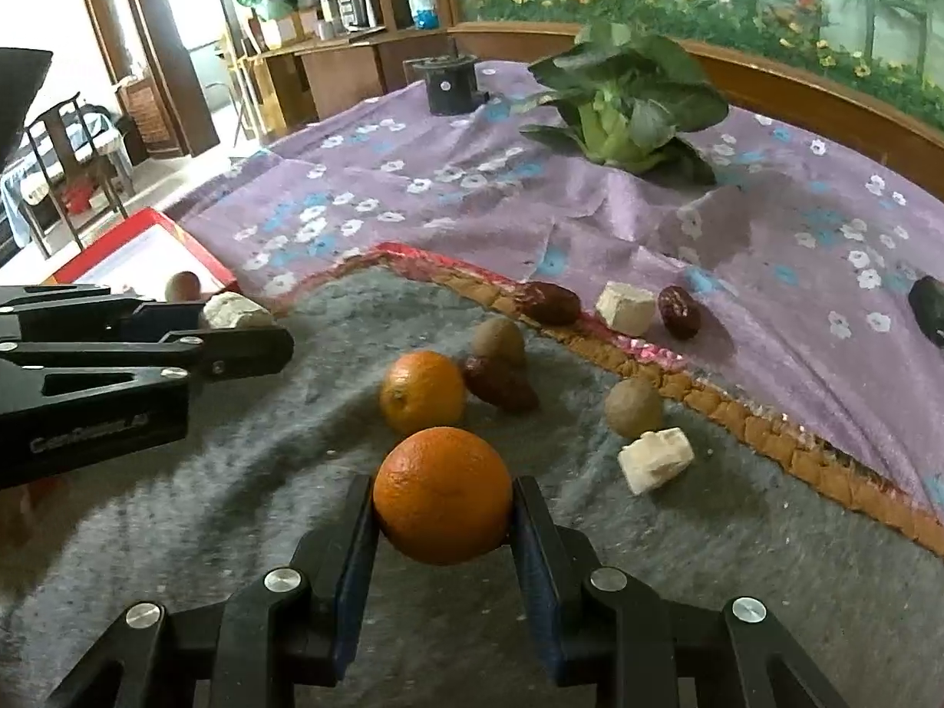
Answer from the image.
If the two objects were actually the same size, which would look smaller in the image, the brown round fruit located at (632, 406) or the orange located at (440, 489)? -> The brown round fruit
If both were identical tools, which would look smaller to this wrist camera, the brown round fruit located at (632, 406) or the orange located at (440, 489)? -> The brown round fruit
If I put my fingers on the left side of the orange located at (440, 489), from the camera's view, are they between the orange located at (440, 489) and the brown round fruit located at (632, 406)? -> No
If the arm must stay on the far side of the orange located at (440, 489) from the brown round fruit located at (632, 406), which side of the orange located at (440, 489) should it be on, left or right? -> Left
